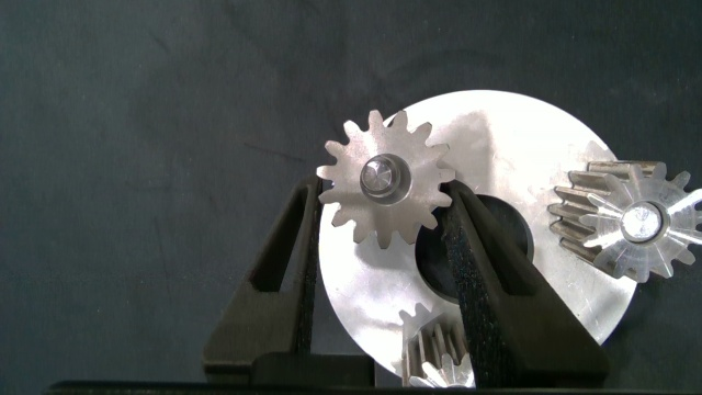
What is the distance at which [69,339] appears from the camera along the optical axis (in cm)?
19.5

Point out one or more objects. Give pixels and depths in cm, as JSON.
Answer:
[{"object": "pale-centred gear", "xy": [433, 351], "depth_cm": 14.8}, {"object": "round silver plate", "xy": [516, 137], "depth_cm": 15.1}, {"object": "smaller gear", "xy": [384, 181], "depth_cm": 10.9}]

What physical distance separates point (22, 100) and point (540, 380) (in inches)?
9.87

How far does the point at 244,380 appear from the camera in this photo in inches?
2.56

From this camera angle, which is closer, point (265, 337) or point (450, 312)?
point (265, 337)

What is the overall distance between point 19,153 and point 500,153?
0.242 metres

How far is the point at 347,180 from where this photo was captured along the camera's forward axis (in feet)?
0.345

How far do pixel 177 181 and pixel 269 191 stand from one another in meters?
0.048

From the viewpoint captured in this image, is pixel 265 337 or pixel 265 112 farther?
pixel 265 112

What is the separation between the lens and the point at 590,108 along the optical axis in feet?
0.503

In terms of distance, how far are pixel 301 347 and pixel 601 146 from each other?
0.481 feet

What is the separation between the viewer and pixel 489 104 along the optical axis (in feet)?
0.489

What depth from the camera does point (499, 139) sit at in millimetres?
152

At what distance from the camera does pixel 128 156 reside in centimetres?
17.9

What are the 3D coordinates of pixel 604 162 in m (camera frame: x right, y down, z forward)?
(0.101, -0.014, 0.141)

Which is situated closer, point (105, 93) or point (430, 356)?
point (430, 356)

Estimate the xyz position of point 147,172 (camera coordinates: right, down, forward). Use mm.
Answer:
(-103, -12, 179)

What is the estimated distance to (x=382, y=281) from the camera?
0.163 m
